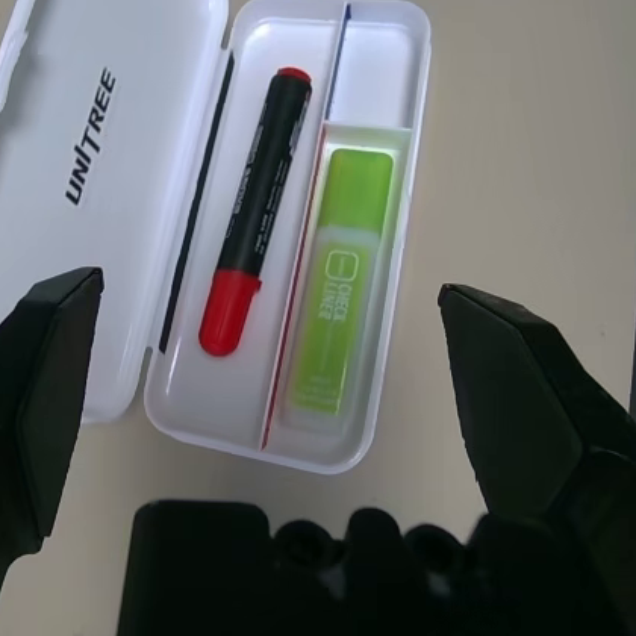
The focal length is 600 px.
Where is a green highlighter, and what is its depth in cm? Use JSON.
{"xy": [320, 385], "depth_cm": 21.4}
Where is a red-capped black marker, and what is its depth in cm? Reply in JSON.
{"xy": [236, 280], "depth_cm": 22.7}
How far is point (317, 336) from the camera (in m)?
0.218
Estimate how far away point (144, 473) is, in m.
0.222
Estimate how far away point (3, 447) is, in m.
0.077
